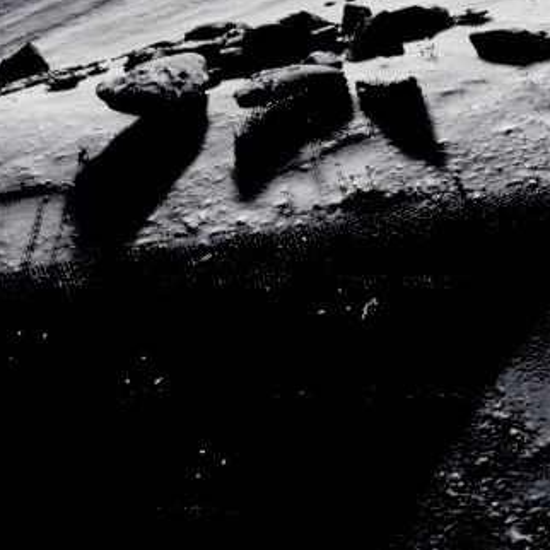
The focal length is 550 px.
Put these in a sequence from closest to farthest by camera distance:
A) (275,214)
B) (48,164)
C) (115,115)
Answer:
(275,214) → (48,164) → (115,115)

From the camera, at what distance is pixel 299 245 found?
13.9 feet

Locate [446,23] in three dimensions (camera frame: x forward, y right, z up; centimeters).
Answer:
(798, 273, 402)

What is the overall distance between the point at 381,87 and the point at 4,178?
14.8ft

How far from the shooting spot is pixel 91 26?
55868mm

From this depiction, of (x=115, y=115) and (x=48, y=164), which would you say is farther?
(x=115, y=115)

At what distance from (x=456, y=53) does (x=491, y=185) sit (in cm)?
328

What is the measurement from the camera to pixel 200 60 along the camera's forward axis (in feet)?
22.9

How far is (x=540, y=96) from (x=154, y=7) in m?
53.9

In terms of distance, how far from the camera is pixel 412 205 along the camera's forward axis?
412cm

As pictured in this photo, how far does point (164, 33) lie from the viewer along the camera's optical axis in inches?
1464

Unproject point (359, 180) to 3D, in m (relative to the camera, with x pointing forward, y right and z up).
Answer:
(4.53, 0.72, 0.83)

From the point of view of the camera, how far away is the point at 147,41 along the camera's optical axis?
35.7 m

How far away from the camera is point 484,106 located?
5.00 m

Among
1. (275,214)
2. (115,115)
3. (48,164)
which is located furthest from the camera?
(115,115)

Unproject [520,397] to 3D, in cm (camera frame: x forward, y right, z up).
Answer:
(322, 141, -67)

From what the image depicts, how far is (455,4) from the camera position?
9.84m

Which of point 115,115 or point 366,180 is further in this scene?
point 115,115

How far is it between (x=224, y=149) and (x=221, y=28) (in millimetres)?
6096

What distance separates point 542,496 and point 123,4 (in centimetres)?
6929

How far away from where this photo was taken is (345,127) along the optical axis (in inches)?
209

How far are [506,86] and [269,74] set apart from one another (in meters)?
2.61
